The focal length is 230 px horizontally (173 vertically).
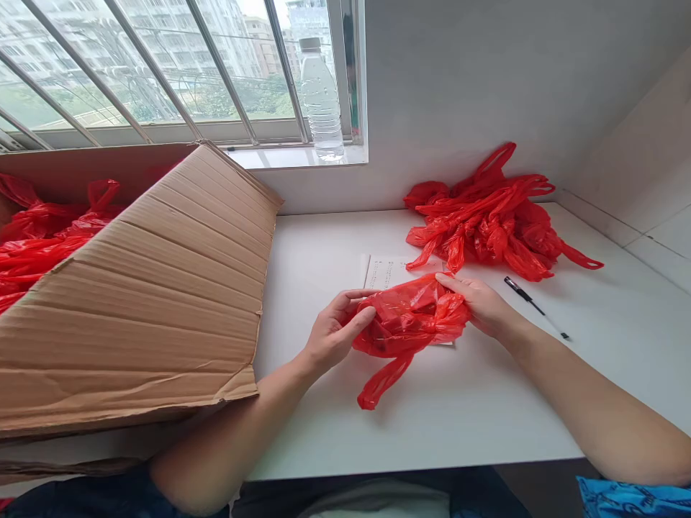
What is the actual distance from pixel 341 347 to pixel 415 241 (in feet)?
1.028

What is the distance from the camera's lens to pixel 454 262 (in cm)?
37.8

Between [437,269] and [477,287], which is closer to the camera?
[477,287]

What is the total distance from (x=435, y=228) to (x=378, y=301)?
0.832 feet

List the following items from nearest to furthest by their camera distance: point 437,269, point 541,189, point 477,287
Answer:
point 477,287 → point 437,269 → point 541,189

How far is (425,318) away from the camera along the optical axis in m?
0.270

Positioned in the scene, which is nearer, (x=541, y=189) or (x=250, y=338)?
(x=250, y=338)

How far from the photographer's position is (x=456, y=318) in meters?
0.260

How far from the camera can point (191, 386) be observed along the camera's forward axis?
0.215 metres

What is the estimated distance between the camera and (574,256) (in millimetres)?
377

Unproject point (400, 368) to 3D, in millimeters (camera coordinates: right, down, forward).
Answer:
(68, 179, 276)

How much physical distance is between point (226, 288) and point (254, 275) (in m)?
0.066

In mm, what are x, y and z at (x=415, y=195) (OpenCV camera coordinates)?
(169, -202, 533)

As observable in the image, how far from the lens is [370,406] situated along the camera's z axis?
0.252m

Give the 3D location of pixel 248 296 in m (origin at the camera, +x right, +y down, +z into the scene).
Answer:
(-0.135, 0.070, 0.334)

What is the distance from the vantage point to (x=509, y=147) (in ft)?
1.494

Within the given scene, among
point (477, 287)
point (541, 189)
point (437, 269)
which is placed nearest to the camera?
point (477, 287)

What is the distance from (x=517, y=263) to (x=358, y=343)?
324 mm

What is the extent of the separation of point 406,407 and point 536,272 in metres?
0.337

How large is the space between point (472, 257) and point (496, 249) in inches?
1.88

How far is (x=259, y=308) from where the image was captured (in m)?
0.337

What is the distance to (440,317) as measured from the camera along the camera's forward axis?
10.44 inches
